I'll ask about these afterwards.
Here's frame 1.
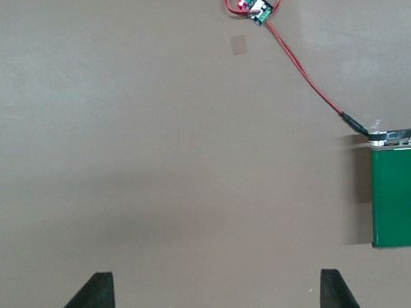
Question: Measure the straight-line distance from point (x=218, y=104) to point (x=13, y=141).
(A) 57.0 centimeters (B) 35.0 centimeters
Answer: (B) 35.0 centimeters

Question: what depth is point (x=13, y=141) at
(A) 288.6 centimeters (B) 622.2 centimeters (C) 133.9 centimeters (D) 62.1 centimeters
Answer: (D) 62.1 centimeters

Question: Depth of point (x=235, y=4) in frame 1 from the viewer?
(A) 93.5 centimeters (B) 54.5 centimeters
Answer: (B) 54.5 centimeters

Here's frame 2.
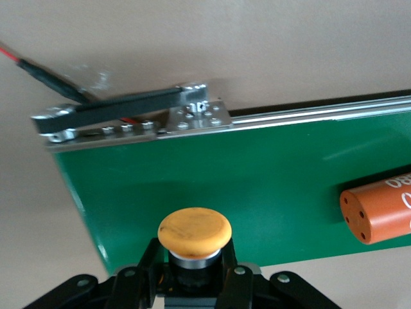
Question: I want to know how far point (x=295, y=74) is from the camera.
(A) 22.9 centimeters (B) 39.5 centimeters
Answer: (A) 22.9 centimeters

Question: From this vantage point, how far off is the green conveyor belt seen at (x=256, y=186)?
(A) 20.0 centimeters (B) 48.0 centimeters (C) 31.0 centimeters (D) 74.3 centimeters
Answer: (A) 20.0 centimeters

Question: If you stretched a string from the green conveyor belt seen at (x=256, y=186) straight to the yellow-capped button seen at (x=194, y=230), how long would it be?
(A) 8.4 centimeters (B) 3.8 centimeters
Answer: (A) 8.4 centimeters

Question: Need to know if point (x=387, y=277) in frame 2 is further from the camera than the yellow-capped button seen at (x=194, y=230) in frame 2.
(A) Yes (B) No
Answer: (A) Yes

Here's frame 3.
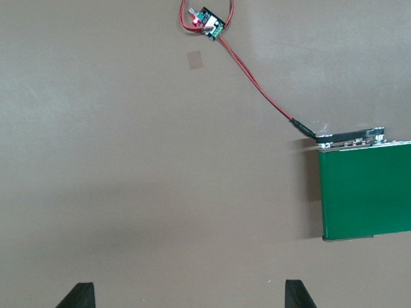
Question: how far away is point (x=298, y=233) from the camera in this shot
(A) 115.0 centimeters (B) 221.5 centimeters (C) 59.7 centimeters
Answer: (C) 59.7 centimeters

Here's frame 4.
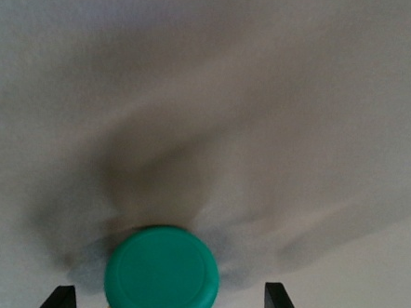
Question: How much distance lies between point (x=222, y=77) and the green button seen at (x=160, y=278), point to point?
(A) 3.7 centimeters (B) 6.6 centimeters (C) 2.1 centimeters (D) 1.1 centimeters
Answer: (B) 6.6 centimeters

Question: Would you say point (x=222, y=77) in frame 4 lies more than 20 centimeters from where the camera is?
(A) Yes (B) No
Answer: (B) No

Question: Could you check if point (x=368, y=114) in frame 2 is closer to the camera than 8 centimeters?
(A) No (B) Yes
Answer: (A) No

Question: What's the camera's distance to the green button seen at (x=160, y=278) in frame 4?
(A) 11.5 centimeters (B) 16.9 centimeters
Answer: (A) 11.5 centimeters

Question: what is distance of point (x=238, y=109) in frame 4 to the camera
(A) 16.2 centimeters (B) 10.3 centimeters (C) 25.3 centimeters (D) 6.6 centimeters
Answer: (B) 10.3 centimeters

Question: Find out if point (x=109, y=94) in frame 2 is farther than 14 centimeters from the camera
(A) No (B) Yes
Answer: (B) Yes

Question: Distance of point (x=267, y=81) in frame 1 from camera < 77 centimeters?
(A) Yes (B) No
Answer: (A) Yes

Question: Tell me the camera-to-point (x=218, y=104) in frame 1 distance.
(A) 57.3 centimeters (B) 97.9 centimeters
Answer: (A) 57.3 centimeters

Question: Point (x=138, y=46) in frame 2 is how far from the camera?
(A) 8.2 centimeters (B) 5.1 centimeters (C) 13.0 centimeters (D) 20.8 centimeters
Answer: (D) 20.8 centimeters

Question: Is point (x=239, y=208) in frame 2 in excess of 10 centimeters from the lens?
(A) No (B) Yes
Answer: (B) Yes

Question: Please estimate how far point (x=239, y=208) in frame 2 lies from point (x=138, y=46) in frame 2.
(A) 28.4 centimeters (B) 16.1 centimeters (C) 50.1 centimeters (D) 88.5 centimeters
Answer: (B) 16.1 centimeters

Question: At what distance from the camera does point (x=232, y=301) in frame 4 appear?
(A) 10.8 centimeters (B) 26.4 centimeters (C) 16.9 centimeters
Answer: (C) 16.9 centimeters

